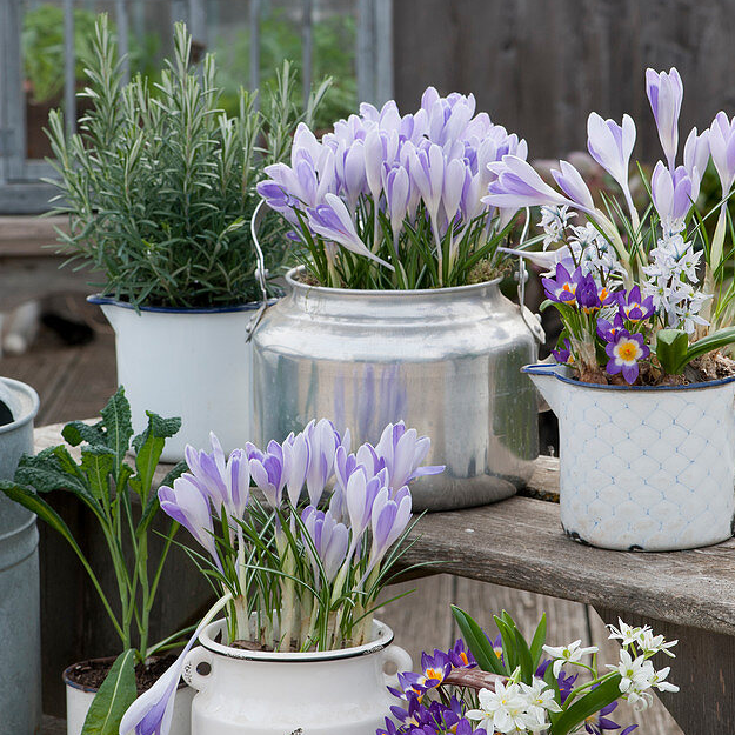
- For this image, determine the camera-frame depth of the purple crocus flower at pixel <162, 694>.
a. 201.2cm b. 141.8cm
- b
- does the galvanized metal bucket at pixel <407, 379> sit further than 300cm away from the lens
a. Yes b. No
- b
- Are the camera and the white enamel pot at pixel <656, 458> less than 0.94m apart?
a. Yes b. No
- b
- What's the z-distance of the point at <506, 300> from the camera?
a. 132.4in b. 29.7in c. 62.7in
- c
